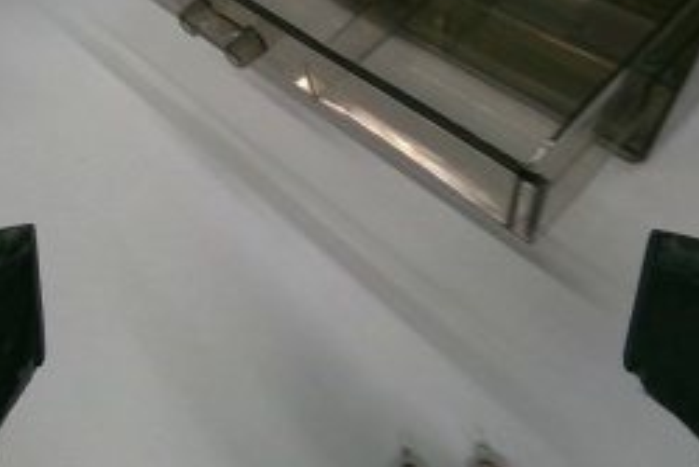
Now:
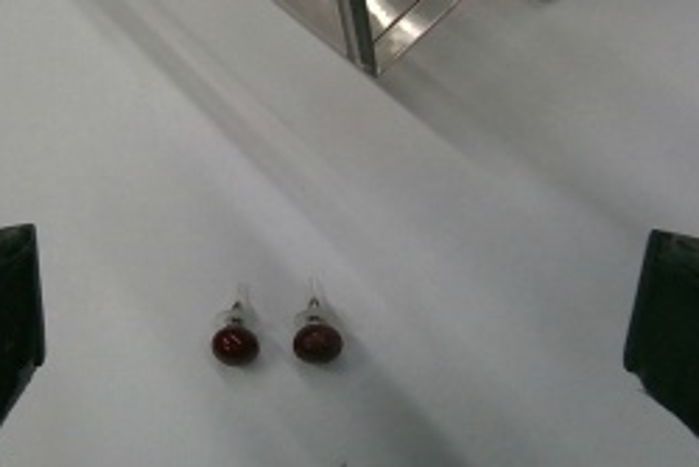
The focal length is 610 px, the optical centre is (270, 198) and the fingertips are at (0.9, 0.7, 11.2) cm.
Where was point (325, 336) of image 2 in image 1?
out of view
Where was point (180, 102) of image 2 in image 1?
[318, 257]
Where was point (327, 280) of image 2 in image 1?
[486, 424]
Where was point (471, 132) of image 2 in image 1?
[593, 283]
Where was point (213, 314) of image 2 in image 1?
[385, 460]
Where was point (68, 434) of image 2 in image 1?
out of view
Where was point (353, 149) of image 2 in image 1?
[489, 299]
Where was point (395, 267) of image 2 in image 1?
[548, 410]
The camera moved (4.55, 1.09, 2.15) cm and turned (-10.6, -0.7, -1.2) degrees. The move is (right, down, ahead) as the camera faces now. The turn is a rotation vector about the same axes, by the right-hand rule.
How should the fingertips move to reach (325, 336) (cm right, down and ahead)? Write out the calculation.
In image 1: out of view, so can't triangulate
Depth by eye ≈ 13.9 cm
Right of the camera = (x - centre x) * depth / focal length = (325 - 270) * 13.9 / 610 = 1.3 cm
Down from the camera = (y - centre y) * depth / focal length = (336 - 198) * 13.9 / 610 = 3.1 cm
Offset = (right, down, depth) - fingertips = (1.3, 3.1, 13.9) - (0.9, 0.7, 11.2) = (0.4, 2.4, 2.7) cm
Would closing now pinch that exact spot? no
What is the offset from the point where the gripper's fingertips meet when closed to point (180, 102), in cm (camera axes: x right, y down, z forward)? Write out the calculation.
In image 1: (318, 257)
Lens distortion: small
Without the rotation = (318, 257) rotated by (10.6, 0.7, 1.2) degrees = (325, 145)
Disparity in x = 325 - 180 = 145 px
Pixels from centre = 325 - 270 = 55 px
Depth = (focal length * move right - pixels from centre * move ahead) / disparity = (610 * 4.55 - 55 * 2.15) / 145 = (2775.5 - 118.25) / 145 = 2657.25 / 145 = 18.3 cm
Right of the camera = (x - centre x) * depth / focal length = (180 - 270) * 18.3 / 610 = -2.7 cm
Down from the camera = (y - centre y) * depth / focal length = (102 - 198) * 18.3 / 610 = -2.9 cm
Offset = (right, down, depth) - fingertips = (-2.7, -2.9, 18.3) - (0.9, 0.7, 11.2) = (-3.6, -3.6, 7.1) cm
Would closing now pinch that exact spot? no
